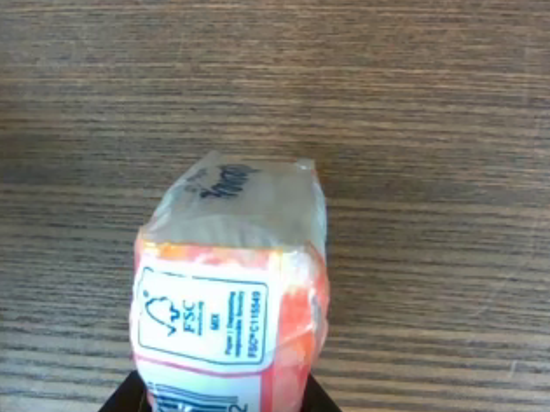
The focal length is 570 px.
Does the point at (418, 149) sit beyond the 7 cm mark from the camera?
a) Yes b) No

a) Yes

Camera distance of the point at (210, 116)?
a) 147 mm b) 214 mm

a) 147 mm

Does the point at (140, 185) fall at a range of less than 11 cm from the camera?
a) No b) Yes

a) No

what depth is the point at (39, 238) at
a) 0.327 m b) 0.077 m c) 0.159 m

c) 0.159 m

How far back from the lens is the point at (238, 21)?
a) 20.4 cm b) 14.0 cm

b) 14.0 cm

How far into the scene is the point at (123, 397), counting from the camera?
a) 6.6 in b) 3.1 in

b) 3.1 in

